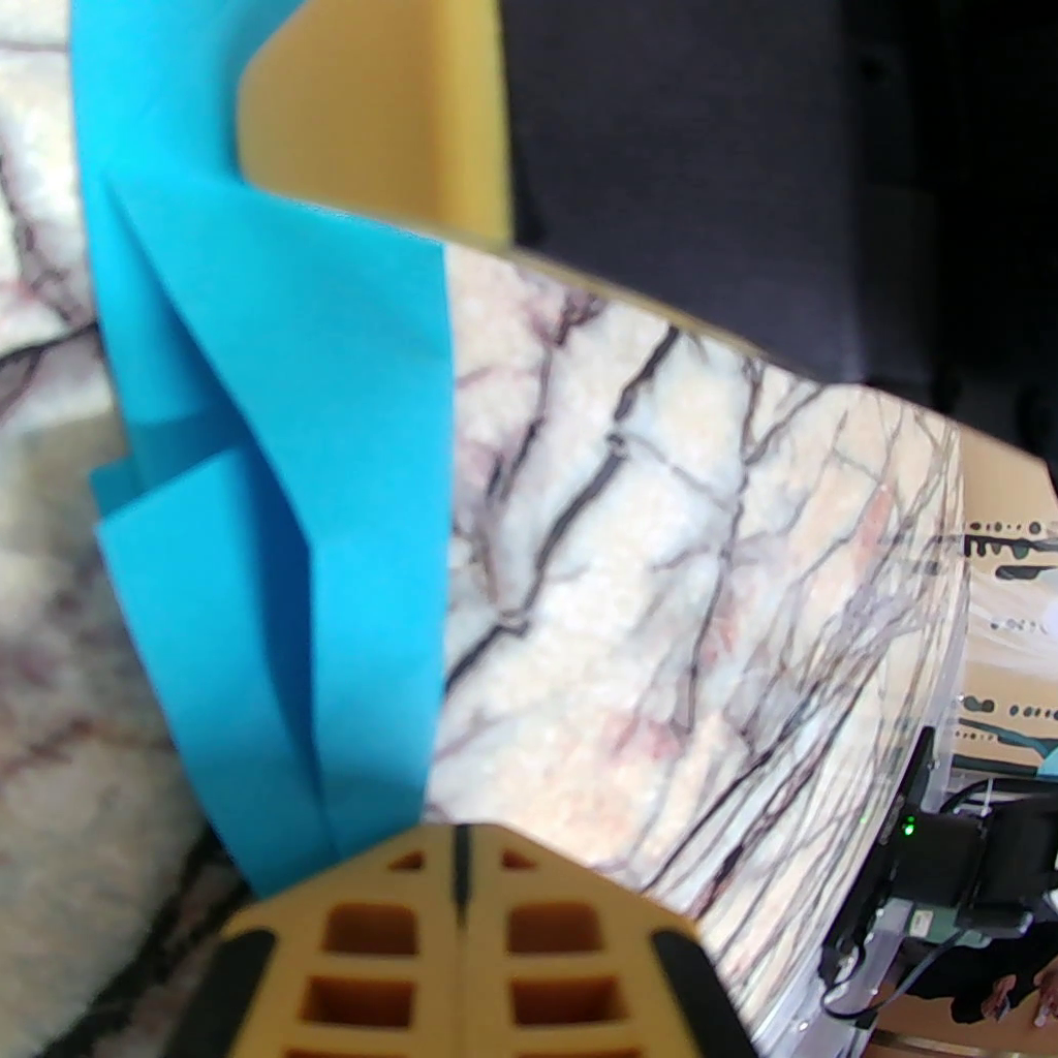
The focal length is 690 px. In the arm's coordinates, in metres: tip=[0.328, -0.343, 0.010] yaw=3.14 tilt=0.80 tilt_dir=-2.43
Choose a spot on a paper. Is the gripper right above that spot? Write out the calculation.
Paper: pixel (276, 512)
Going straight down, the gripper lands at: (413, 818)
Offset right in the picture ~ -0.023 m
Offset up in the picture ~ 0.045 m
Picture right, in the arm's axes = (cos(yaw), sin(yaw)) = (cos(3.14), sin(3.14)) = (-1.000, 0.002)
Picture up, in the arm's axes = (-sin(yaw), cos(yaw)) = (-0.002, -1.000)
Move = offset right * picture right + offset up * picture up = -0.023 * (-1.000, 0.002) + 0.045 * (-0.002, -1.000) = (0.023, -0.045) m
New position = tip + move = (0.328, -0.343) + (0.023, -0.045) = (0.351, -0.388) m
Length of the move = sqrt(0.023**2 + (-0.045)**2) = 0.051 m
Lined up (within 0.02 m)? 0.051 >= 0.02, so no
